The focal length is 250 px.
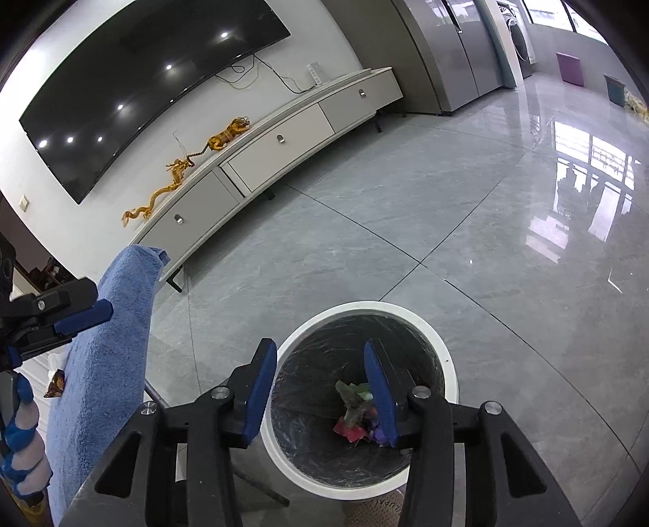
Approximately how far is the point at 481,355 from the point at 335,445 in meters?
0.35

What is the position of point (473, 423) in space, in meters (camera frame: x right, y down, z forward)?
(0.052, 0.048, 0.063)

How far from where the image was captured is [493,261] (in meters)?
0.54

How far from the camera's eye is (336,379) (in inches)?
16.55

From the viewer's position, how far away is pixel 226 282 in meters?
1.06

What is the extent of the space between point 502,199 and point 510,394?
0.61m

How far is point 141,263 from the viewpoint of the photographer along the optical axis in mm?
407

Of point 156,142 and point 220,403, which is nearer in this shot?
point 220,403

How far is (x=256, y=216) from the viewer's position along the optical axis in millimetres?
1329

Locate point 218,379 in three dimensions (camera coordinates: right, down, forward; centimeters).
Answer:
(-33.8, 32.4, 73.9)

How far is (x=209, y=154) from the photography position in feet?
3.80

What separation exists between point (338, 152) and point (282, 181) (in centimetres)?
39.2

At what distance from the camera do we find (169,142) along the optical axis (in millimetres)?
1057

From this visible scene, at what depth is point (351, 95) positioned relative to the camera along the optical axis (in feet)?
3.65

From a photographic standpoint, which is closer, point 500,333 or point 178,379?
point 500,333

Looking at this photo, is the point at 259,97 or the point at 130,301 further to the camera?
the point at 259,97

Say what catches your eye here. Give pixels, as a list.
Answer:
- dark red snack wrapper (55, 383)
- blue-towelled worktop (102, 365)
